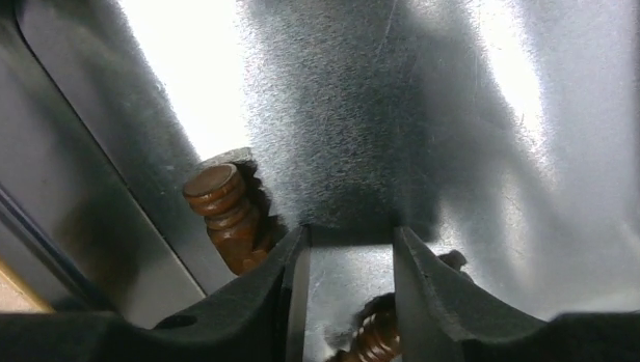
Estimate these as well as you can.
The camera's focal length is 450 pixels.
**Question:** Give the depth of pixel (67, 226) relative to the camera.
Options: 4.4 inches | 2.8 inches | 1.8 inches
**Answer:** 4.4 inches

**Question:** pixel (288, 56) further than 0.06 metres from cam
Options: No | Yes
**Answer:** Yes

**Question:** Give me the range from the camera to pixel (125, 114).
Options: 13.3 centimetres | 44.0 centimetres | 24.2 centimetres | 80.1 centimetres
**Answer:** 13.3 centimetres

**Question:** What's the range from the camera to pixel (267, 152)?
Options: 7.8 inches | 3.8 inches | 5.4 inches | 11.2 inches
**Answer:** 5.4 inches

